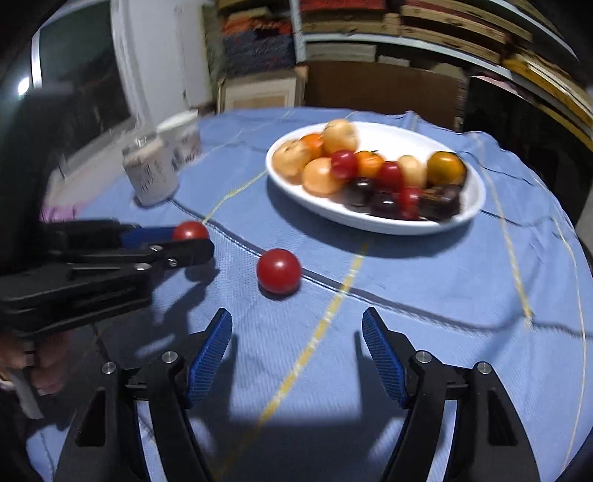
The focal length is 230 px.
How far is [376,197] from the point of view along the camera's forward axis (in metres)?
0.180

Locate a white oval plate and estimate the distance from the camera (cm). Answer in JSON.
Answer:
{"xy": [478, 192], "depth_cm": 17.8}

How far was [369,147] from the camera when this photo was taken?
0.304 m

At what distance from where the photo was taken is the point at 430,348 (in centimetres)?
12.2

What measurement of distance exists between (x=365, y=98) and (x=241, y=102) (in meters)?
0.775

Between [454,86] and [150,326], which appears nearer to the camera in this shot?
[150,326]

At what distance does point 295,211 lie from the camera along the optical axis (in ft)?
0.728

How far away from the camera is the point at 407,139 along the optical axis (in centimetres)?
29.2

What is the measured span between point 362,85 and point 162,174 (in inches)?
45.36

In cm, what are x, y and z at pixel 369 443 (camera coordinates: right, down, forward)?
(3.9, 10.6, 8.9)

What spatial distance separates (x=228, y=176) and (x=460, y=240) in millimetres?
288

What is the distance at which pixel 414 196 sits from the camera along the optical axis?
0.175 metres

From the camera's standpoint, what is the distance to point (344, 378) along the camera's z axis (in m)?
0.119

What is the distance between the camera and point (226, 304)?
0.520ft

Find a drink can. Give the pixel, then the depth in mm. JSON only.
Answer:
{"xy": [150, 174], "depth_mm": 231}

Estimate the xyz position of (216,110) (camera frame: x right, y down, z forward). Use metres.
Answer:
(-0.580, -1.009, 1.314)

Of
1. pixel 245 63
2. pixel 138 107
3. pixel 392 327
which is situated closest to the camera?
pixel 392 327

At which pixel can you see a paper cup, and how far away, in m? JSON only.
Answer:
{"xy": [183, 137], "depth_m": 0.288}

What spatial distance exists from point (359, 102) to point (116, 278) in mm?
1293

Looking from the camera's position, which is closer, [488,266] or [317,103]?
[488,266]
